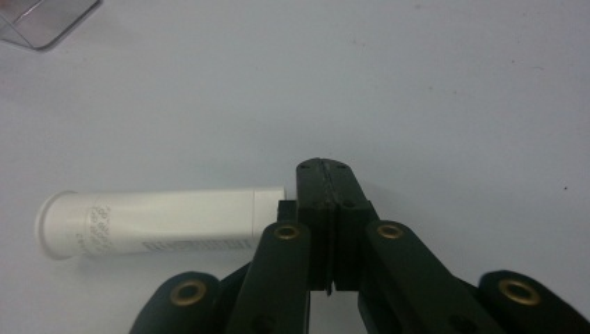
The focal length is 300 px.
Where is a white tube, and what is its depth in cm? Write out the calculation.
Location: (92, 224)
Endpoints: (158, 192), (160, 249)
Size in pixels = sqrt((160 - 158)**2 + (249 - 192)**2) = 57 px
True size ~ 2.1 cm
Depth = focal length * true size / size in pixels = 300 * 2.1 / 57 = 11.1 cm
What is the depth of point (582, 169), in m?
0.13
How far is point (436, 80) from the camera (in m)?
0.16
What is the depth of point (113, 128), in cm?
16.0
